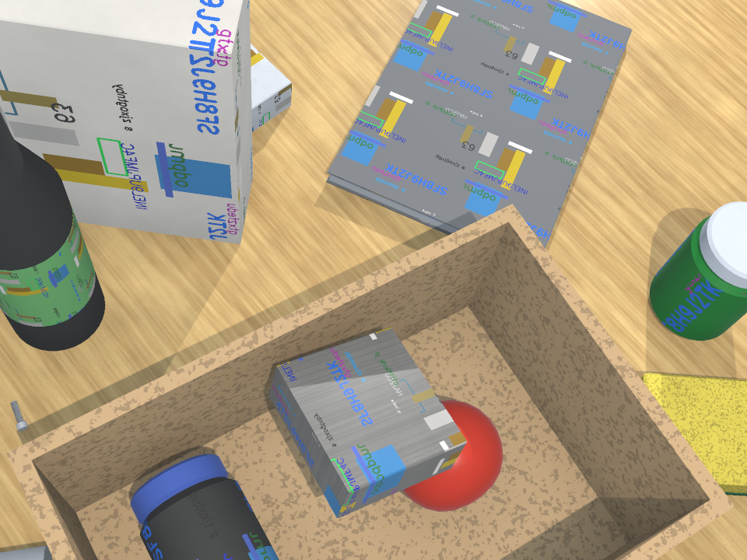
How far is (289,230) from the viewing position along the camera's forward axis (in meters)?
0.646

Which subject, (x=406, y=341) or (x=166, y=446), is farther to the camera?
(x=406, y=341)

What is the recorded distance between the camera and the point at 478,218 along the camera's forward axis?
2.135 feet

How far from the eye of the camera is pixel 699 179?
0.703m

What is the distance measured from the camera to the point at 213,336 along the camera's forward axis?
605 mm

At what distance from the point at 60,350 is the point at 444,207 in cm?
27.6

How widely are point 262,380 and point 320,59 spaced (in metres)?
0.297

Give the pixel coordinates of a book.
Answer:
(482, 112)

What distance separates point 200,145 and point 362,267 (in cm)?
15.8

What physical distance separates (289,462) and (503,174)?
10.21 inches

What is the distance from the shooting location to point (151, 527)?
497 mm

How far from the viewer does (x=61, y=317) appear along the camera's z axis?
0.551 m

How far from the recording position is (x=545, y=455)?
1.937ft

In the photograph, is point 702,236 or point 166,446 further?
point 702,236

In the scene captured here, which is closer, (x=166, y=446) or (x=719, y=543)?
(x=166, y=446)

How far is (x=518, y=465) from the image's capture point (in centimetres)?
58.6

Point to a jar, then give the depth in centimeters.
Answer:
(198, 515), 49.2 centimeters

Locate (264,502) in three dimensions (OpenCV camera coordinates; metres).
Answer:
(-0.066, 0.135, 0.558)

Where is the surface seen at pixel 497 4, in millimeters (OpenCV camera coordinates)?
(100, -222, 742)
